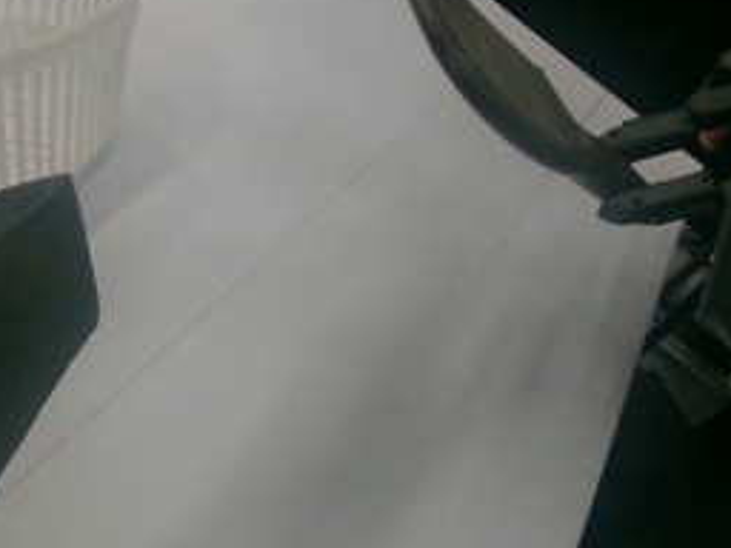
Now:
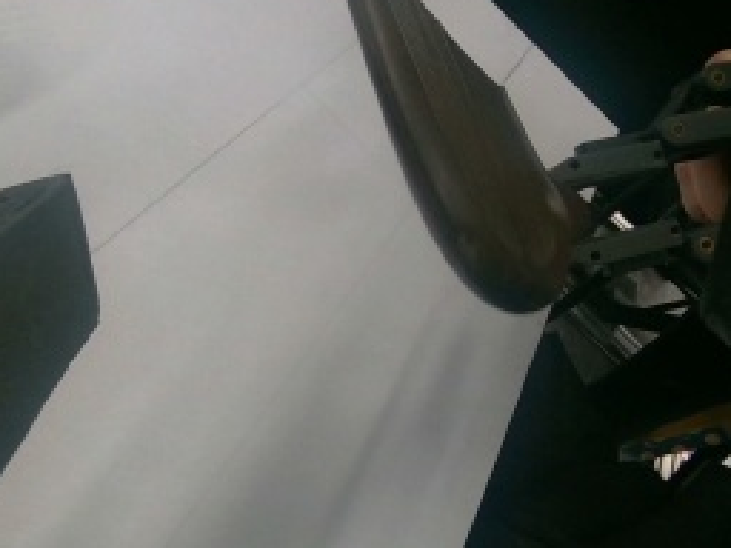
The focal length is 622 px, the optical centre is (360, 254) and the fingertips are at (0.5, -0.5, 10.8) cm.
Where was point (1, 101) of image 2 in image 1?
[145, 177]
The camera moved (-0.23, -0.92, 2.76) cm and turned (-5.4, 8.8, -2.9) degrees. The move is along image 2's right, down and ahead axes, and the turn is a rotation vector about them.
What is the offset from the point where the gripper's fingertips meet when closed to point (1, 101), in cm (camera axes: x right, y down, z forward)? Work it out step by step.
In image 1: (145, 177)
Lens distortion: small
Without the rotation = (145, 177) rotated by (5.4, -8.8, 2.9) degrees = (32, 95)
Parallax in x = 32 - 1 = 31 px
Pixels from centre = 32 - 360 = -328 px
Depth = (focal length * move right - pixels from centre * move ahead) / parallax = (622 * (-0.23) - (-328) * 2.76) / 31 = (-143.06 - (-905.28)) / 31 = 762.22 / 31 = 24.6 cm
Right of the camera = (x - centre x) * depth / focal length = (1 - 360) * 24.6 / 622 = -14.2 cm
Down from the camera = (y - centre y) * depth / focal length = (101 - 254) * 24.6 / 622 = -6.1 cm
From the fingertips = (right, down, depth) - fingertips = (-14.2, -6.1, 24.6) - (0.5, -0.5, 10.8) = (-14.7, -5.6, 13.8) cm
Would the fingertips close on that exact spot? no
